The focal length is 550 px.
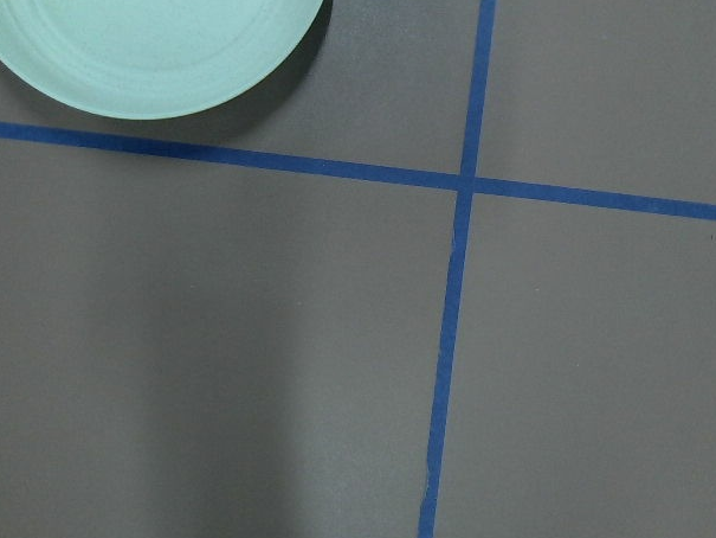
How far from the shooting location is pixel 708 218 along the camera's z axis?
0.368 m

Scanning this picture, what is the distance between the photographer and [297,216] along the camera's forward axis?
352 mm

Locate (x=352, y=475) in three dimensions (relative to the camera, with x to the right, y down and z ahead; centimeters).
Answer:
(-0.4, 13.6, 35.9)

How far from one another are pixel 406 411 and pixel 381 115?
19.4 centimetres

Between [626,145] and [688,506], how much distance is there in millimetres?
247

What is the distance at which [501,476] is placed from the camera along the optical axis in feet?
1.193

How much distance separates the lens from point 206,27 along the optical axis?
33.7 centimetres

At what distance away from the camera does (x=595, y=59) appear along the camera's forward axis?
0.358 m

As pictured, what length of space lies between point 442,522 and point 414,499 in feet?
0.080

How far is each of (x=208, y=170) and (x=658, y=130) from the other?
29.5cm

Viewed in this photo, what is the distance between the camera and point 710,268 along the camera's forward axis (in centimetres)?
36.6

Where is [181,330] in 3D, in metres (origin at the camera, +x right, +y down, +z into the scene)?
(-0.114, 0.039, 0.351)

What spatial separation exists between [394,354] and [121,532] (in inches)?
8.38

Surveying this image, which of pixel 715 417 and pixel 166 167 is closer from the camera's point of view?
pixel 166 167

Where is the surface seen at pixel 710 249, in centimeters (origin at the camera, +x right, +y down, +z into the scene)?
(23.5, -1.3, 36.5)

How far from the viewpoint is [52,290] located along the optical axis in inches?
13.63

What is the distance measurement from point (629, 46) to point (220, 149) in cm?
27.4

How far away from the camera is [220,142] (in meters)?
0.348

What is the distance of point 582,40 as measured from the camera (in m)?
0.357
